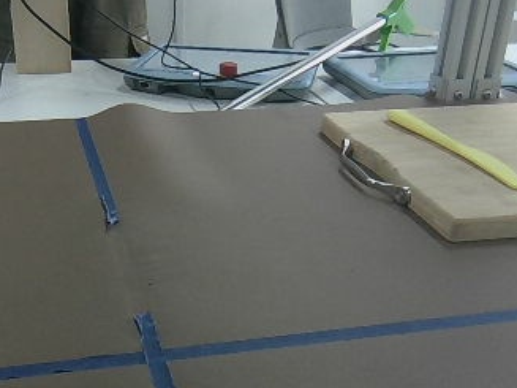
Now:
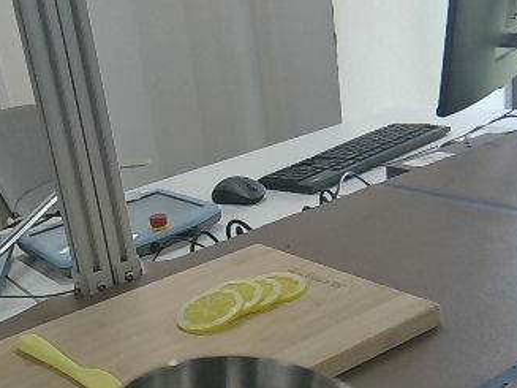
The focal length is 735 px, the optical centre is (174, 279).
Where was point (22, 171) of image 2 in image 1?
[309, 9]
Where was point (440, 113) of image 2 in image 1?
out of view
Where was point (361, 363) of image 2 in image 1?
out of view
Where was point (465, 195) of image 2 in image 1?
out of view
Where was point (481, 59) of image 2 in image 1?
out of view
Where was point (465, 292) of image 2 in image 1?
out of view
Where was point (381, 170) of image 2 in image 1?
out of view
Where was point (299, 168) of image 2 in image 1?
out of view
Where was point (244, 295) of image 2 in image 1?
out of view
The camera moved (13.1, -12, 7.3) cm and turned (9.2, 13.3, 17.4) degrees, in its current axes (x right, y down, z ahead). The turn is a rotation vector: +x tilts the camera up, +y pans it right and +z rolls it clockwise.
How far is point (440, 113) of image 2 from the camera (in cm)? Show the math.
Match in image 1: out of view, so can't triangulate
Depth by eye ≈ 108.6 cm
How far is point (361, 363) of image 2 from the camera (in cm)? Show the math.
Match in image 1: out of view, so can't triangulate
Depth by eye ≈ 54.2 cm
